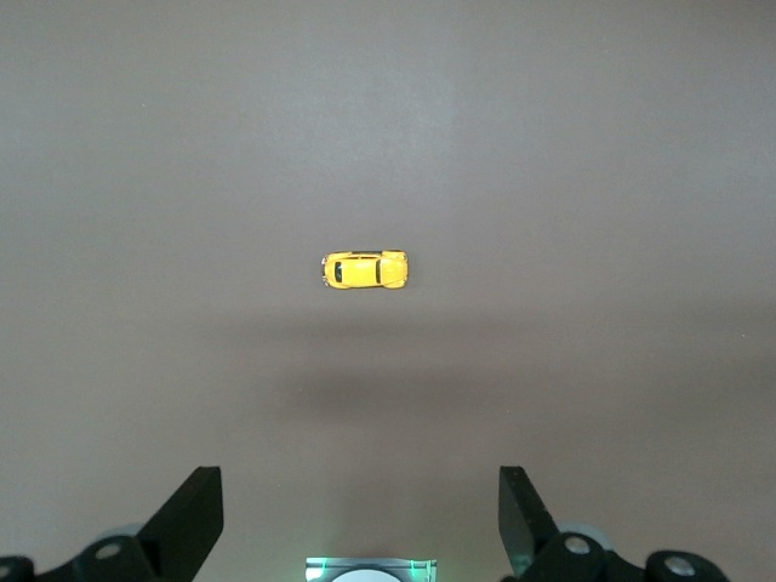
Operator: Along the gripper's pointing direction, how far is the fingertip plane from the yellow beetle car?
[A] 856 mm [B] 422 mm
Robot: [B]
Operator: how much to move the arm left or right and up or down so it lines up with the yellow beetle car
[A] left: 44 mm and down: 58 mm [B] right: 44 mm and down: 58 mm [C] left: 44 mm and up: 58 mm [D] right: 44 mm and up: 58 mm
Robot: [C]
